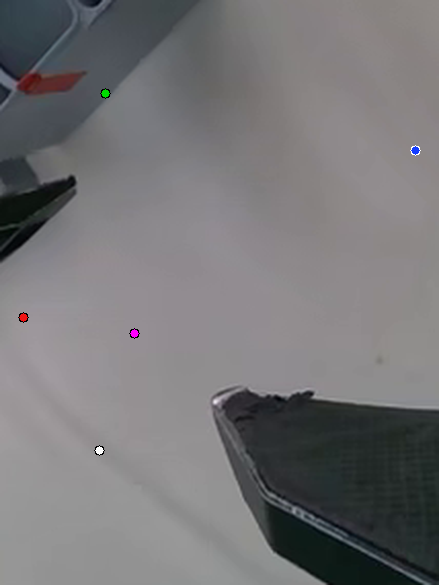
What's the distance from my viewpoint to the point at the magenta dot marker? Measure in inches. 9.0 inches.
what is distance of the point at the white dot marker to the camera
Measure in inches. 9.6 inches.
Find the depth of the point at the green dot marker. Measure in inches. 8.2 inches.
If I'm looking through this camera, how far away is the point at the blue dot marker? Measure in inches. 6.9 inches.
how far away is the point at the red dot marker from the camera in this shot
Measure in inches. 9.7 inches.
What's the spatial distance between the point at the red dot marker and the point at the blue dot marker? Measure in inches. 5.1 inches.
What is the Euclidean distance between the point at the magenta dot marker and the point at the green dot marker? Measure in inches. 2.6 inches.
